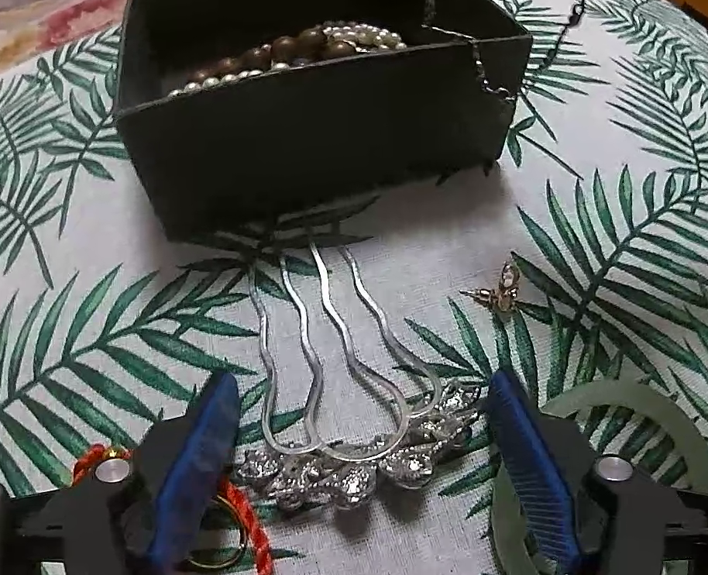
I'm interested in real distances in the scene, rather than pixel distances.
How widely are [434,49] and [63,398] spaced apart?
0.152 metres

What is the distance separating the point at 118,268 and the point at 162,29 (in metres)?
0.122

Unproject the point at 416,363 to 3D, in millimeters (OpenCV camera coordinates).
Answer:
(18, 22, 134)

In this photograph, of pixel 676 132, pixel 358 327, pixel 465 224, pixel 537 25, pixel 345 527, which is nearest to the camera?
pixel 345 527

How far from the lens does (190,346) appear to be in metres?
0.136

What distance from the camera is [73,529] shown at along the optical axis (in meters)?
0.061

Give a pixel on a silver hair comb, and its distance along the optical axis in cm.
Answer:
[353, 480], 11.5 cm

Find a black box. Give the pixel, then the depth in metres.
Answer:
[321, 130], 0.135 metres

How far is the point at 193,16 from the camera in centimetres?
19.2

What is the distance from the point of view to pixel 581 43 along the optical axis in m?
0.235

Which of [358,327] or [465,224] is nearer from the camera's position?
[358,327]

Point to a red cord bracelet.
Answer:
(242, 565)

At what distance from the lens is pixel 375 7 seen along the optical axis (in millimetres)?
218

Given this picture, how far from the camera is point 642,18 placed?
0.266 metres

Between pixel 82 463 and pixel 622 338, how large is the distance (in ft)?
0.552

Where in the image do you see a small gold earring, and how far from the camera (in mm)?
(500,292), 144 mm

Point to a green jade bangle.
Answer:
(668, 425)

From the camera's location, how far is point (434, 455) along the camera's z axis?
119 mm

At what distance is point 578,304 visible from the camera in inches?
5.64

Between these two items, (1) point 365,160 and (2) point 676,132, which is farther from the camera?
(2) point 676,132

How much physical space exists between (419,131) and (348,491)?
0.363 feet

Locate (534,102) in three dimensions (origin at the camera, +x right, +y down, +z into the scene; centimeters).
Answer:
(8.4, -8.5, 19.9)
